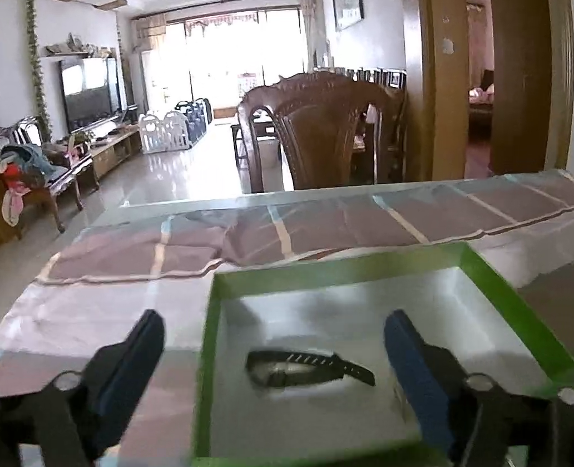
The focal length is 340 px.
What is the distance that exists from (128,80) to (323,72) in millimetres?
5405

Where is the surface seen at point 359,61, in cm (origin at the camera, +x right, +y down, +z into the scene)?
(87.7, -202.3, 362.3)

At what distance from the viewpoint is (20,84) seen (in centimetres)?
246.1

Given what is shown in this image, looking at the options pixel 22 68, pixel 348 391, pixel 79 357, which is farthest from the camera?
pixel 22 68

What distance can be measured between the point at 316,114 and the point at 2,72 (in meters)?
3.294

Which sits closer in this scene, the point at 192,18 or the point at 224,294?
the point at 224,294

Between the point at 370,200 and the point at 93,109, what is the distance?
4.631 m

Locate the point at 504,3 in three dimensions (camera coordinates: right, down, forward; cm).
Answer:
(207.5, -211.6, 215.6)

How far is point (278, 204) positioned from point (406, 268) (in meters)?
0.345

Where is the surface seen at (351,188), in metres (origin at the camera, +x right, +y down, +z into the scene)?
(0.134, -0.092, 0.700)

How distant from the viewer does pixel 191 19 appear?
483.4 centimetres

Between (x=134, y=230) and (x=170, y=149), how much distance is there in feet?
14.259

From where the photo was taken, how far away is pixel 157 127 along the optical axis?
14.470 ft

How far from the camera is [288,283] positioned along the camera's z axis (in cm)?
34.4

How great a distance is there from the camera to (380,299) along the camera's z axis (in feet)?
1.161

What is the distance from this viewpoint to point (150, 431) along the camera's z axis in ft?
0.791

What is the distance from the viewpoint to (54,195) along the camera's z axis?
2.391 metres

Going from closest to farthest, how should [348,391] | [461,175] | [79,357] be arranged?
[348,391], [79,357], [461,175]

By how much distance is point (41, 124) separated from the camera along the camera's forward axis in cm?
291.7

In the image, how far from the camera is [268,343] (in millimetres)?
336

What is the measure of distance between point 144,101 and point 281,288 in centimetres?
600.7

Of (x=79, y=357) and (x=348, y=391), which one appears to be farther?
(x=79, y=357)

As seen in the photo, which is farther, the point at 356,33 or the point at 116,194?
the point at 356,33
